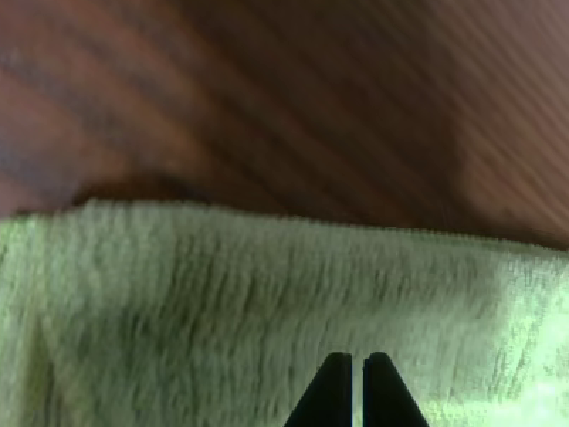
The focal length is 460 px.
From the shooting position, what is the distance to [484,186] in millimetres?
146

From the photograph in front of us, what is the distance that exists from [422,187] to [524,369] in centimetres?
7.9

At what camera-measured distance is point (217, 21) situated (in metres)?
0.109

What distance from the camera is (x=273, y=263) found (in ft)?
0.373

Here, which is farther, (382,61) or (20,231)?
(382,61)

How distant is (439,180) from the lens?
0.138 meters

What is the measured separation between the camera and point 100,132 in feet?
0.336

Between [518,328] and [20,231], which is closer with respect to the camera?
[20,231]

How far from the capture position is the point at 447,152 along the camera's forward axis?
0.139 metres

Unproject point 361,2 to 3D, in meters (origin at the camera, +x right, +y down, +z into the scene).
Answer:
(0.021, -0.058, 0.123)

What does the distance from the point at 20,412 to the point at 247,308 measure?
1.88 inches

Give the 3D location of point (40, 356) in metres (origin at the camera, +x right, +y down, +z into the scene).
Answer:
(-0.048, 0.028, 0.099)

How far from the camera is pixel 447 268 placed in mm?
134

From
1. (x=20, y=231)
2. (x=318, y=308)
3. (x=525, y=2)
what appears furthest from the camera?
(x=525, y=2)

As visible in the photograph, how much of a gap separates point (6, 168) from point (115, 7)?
0.039 m

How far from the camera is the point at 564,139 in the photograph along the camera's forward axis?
0.161 meters

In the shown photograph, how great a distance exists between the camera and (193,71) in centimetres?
10.8

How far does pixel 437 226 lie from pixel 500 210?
0.028 m

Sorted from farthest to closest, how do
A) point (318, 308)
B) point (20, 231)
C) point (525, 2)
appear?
1. point (525, 2)
2. point (318, 308)
3. point (20, 231)

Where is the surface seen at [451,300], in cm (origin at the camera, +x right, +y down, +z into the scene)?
(5.1, 2.7, 13.5)

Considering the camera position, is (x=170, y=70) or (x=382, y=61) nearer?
(x=170, y=70)

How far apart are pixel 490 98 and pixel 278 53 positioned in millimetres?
75
